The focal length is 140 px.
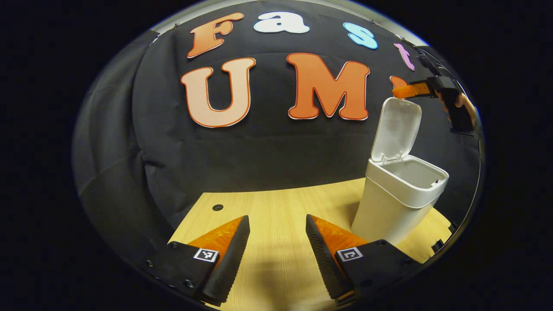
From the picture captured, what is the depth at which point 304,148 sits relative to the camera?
56.8 centimetres

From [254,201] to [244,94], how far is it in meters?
0.520

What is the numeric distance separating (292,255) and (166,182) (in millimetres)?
614

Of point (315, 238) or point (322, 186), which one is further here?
point (322, 186)

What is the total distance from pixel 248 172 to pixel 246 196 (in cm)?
15.1

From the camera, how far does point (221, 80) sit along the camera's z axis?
403mm

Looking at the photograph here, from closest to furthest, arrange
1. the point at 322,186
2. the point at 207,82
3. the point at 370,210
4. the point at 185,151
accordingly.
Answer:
the point at 370,210 → the point at 207,82 → the point at 185,151 → the point at 322,186

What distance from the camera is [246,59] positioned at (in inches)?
14.58

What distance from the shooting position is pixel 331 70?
40.8cm

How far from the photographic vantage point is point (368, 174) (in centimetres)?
31.1

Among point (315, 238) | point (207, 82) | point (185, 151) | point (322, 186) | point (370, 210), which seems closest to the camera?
point (315, 238)

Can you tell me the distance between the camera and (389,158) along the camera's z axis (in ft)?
1.034

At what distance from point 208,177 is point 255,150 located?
0.922 ft

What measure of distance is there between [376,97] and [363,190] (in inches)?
19.50

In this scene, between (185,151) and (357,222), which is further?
(185,151)

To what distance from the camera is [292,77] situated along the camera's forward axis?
1.383ft

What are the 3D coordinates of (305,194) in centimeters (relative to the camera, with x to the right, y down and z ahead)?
(14.1, 19.8, 63.9)

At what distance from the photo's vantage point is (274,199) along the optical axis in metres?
0.621

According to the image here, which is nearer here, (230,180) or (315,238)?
(315,238)

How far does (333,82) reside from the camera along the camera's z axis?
433mm

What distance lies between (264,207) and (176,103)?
2.078 ft

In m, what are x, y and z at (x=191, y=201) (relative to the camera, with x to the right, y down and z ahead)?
(-0.459, 0.267, 0.606)

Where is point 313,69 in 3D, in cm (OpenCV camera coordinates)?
(14.0, -37.7, 40.6)
